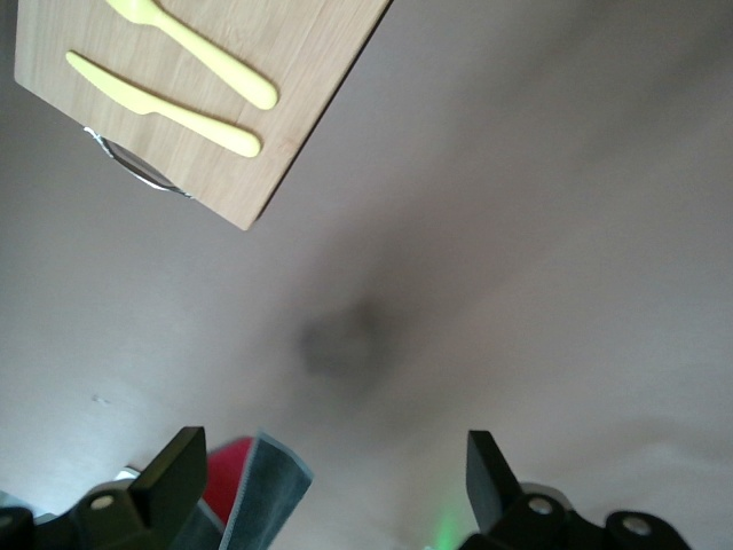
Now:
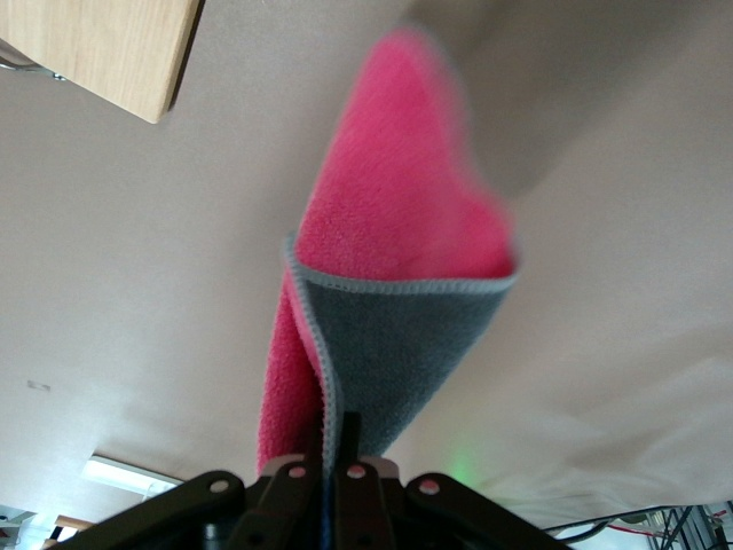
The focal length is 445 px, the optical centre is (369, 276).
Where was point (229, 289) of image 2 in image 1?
[273, 344]
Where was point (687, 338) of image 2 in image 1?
[631, 427]
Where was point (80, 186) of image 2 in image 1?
[180, 259]
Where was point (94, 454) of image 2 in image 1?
[127, 465]
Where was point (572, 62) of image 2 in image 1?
[531, 227]
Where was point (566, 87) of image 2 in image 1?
[527, 241]
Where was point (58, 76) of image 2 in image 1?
[188, 195]
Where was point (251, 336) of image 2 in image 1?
[283, 382]
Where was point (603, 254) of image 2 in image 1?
[558, 354]
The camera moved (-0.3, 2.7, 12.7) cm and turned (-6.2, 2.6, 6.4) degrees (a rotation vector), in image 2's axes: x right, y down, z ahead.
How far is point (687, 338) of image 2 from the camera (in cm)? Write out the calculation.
Match in image 1: (631, 427)
Lens distortion: small
With the camera's turn undone = (631, 427) rotated by (6.2, -2.6, -6.4) degrees = (610, 345)
Shift in x = 610 - 687 = -77 px
Pixels from centre = 610 - 369 = 241 px
Depth = (focal length × move right - pixels from centre × move ahead) / shift = (445 × (-0.3) - 241 × 12.7) / (-77) = (-133.5 - 3060.7) / (-77) = -3194.2 / (-77) = 41.5 cm
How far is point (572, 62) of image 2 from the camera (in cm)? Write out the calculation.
Match in image 1: (531, 227)
Lens distortion: small
With the camera's turn undone = (531, 227) rotated by (6.2, -2.6, -6.4) degrees = (502, 162)
Shift in y = 162 - 62 = 100 px
Pixels from centre = 162 - 276 = -114 px
Depth = (focal length × move down - pixels from centre × move ahead) / shift = (445 × 2.7 - (-114) × 12.7) / 100 = (1201.5 - (-1447.8)) / 100 = 2649.3 / 100 = 26.5 cm
